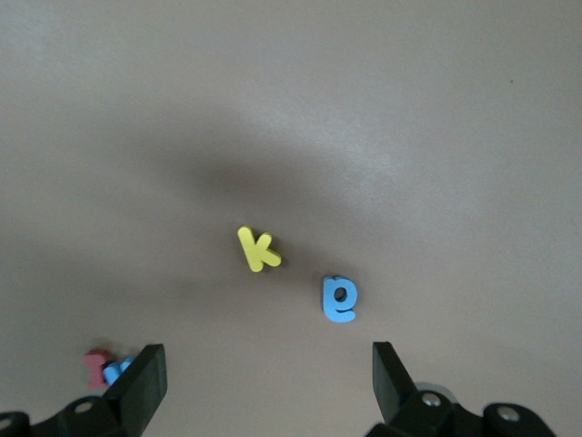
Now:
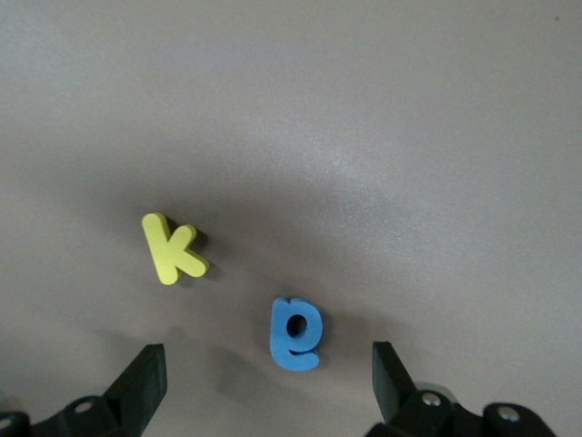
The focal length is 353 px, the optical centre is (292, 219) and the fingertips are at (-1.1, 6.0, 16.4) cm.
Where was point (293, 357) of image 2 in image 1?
[338, 314]
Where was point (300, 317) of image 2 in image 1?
[343, 288]
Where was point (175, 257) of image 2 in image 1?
[260, 254]
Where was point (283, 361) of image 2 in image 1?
[332, 317]
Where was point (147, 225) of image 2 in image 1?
[241, 234]
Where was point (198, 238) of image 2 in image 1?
[274, 241]
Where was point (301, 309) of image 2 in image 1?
[343, 284]
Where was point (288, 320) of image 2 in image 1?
[335, 290]
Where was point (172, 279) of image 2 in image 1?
[259, 268]
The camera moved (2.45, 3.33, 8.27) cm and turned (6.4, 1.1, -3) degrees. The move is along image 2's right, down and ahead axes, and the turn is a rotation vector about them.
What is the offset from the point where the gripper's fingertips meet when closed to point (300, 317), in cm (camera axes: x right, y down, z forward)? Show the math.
Same point in image 1: (343, 288)
Lens distortion: small
With the camera's turn undone = (343, 288) rotated by (-6.4, -1.1, 3) degrees = (333, 332)
Parallax in x = 333 − 300 = 33 px
Pixels from centre = 333 − 292 = 41 px
Depth = (focal length × move right − pixels from centre × move ahead) / parallax = (353 × 2.45 − 41 × 8.27) / 33 = (864.85 − 339.07) / 33 = 525.78 / 33 = 15.9 cm
Right of the camera = (x − centre x) × depth / focal length = (300 − 292) × 15.9 / 353 = 0.4 cm
Down from the camera = (y − centre y) × depth / focal length = (317 − 219) × 15.9 / 353 = 4.4 cm
Offset = (right, down, depth) − fingertips = (0.4, 4.4, 15.9) − (-1.1, 6.0, 16.4) = (1.5, -1.6, -0.5) cm
Between the fingers? maybe
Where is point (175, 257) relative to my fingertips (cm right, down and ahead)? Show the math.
Same point in image 1: (260, 254)
Lens distortion: small
With the camera's turn undone = (260, 254) rotated by (-6.4, -1.1, 3) degrees = (250, 293)
Parallax in x = 250 − 175 = 75 px
Pixels from centre = 250 − 292 = -42 px
Depth = (focal length × move right − pixels from centre × move ahead) / parallax = (353 × 2.45 − (-42) × 8.27) / 75 = (864.85 − (-347.34)) / 75 = 1212.19 / 75 = 16.2 cm
Right of the camera = (x − centre x) × depth / focal length = (175 − 292) × 16.2 / 353 = -5.4 cm
Down from the camera = (y − centre y) × depth / focal length = (257 − 219) × 16.2 / 353 = 1.7 cm
Offset = (right, down, depth) − fingertips = (-5.4, 1.7, 16.2) − (-1.1, 6.0, 16.4) = (-4.3, -4.3, -0.2) cm
Between the fingers? no
